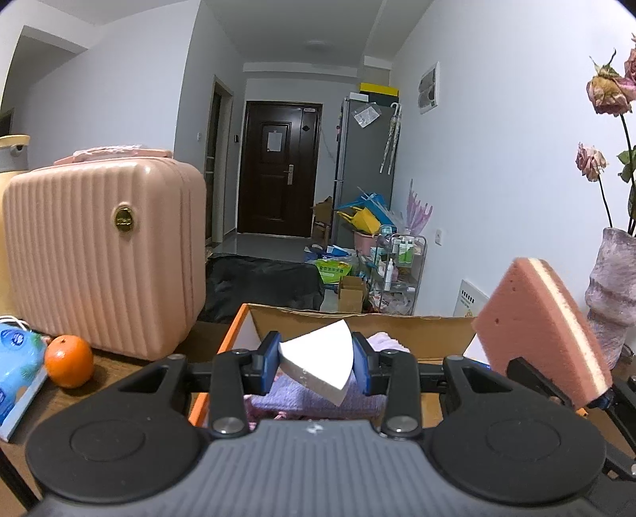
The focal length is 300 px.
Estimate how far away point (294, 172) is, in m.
4.47
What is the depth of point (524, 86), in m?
0.79
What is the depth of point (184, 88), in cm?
211.9
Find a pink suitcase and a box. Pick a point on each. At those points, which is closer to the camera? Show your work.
Pink suitcase: at (104, 228), depth ≈ 25.0 cm
Box: at (352, 289), depth ≈ 205.7 cm
Compare the depths: 25.0 < 205.7
Closer: pink suitcase
